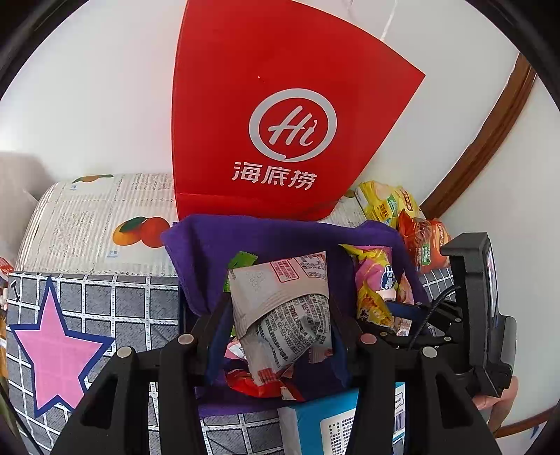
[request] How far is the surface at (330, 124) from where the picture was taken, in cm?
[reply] 18.0 cm
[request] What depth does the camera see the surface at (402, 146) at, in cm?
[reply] 36.7 cm
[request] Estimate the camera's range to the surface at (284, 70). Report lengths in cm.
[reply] 12.9 cm
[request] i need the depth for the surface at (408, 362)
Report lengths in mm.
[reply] 61 mm
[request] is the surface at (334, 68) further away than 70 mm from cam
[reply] yes
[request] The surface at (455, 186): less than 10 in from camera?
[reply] no
